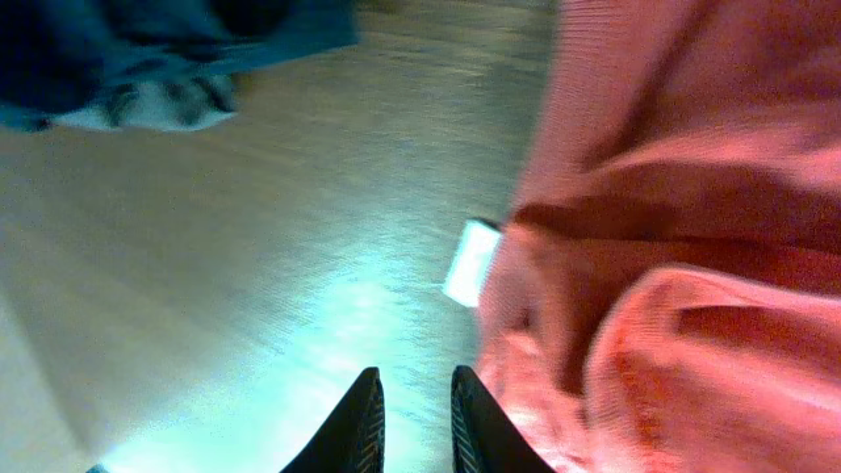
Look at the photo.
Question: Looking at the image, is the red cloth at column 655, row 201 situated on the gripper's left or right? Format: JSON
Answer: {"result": "right"}

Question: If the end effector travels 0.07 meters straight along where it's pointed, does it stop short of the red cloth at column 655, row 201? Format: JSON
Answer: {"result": false}

